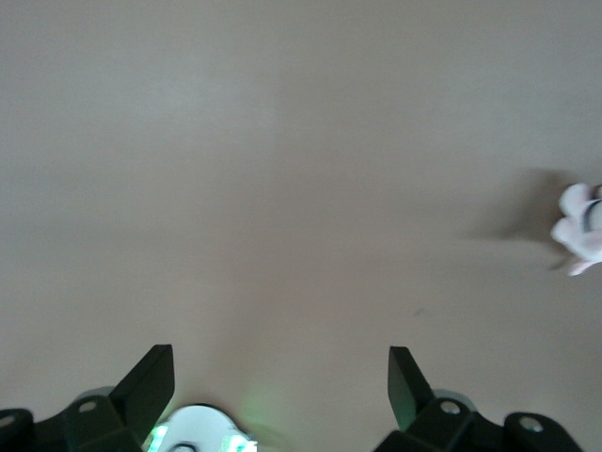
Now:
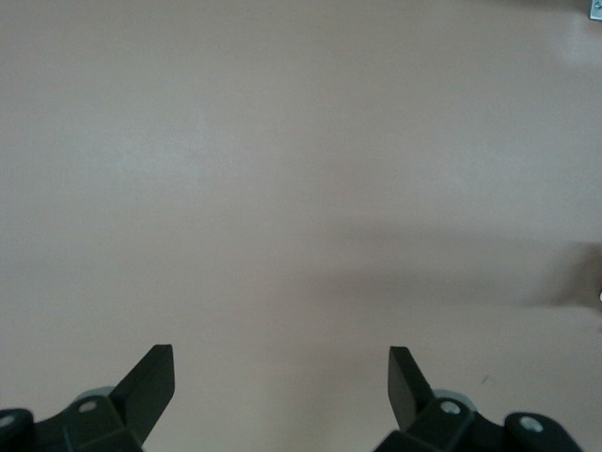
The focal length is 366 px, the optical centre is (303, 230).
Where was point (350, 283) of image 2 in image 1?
[275, 204]
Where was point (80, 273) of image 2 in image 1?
[15, 185]
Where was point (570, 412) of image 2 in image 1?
[508, 351]
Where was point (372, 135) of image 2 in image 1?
[297, 41]
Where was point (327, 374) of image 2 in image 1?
[254, 295]
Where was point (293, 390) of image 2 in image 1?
[221, 308]
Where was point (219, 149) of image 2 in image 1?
[137, 58]
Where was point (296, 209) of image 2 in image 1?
[217, 124]
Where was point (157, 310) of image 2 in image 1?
[89, 224]
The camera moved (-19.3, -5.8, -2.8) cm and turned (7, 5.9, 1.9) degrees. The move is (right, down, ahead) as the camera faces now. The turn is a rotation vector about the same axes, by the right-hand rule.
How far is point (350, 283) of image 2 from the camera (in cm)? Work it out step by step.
In image 1: (275, 204)
Lens distortion: small
With the camera's turn undone = (275, 204) rotated by (-7, -5.9, -1.9) degrees = (237, 250)
Disparity in x = 237 - 350 = -113 px
Pixels from centre = 237 - 303 = -66 px
Depth = (focal length × move right - pixels from centre × move ahead) / disparity = (366 × (-19.3) - (-66) × (-2.8)) / (-113) = (-7063.8 - 184.8) / (-113) = -7248.6 / (-113) = 64.1 cm
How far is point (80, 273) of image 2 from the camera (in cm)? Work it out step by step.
In image 1: (15, 185)
Lens distortion: small
With the camera's turn undone = (15, 185) rotated by (-7, -5.9, -1.9) degrees = (-50, 239)
Disparity in x = -50 - 80 = -130 px
Pixels from centre = -50 - 303 = -353 px
Depth = (focal length × move right - pixels from centre × move ahead) / disparity = (366 × (-19.3) - (-353) × (-2.8)) / (-130) = (-7063.8 - 988.4) / (-130) = -8052.2 / (-130) = 61.9 cm
